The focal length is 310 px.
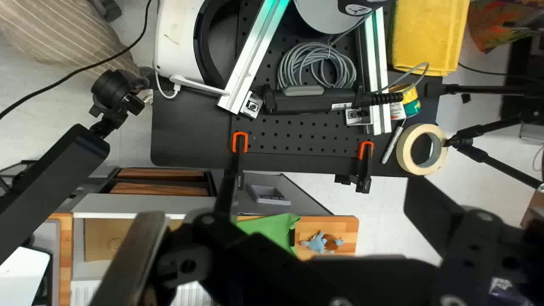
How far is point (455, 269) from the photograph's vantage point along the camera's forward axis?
0.265ft

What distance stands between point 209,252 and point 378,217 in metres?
1.721

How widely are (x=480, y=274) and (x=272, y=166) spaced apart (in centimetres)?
57.9

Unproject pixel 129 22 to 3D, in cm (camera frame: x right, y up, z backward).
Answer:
(-57.3, 52.6, -124.2)

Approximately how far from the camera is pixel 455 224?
121mm

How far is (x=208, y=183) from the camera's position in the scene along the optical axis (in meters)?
1.172

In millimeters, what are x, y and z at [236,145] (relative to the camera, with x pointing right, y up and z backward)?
(-74, 18, -615)

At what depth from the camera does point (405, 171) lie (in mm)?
732

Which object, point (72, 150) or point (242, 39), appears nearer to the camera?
point (72, 150)

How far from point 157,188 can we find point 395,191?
1.218 metres

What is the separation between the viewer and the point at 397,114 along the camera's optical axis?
653mm

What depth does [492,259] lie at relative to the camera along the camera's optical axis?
0.087m

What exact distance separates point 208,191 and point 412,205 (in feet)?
3.258

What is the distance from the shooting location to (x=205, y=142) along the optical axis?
0.609m

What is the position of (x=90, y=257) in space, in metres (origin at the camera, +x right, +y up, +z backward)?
(-0.479, -0.269, -0.816)

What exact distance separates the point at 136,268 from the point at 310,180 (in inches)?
58.01

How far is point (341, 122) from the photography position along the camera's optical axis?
0.662 metres

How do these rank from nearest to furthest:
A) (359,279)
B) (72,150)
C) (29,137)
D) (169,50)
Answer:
1. (359,279)
2. (72,150)
3. (169,50)
4. (29,137)

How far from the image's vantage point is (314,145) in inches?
25.94

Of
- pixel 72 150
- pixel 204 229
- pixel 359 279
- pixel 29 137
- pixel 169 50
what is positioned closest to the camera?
pixel 359 279

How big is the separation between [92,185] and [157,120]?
0.594m

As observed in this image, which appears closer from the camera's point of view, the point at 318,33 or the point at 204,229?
the point at 204,229

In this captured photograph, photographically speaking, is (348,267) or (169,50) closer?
(348,267)
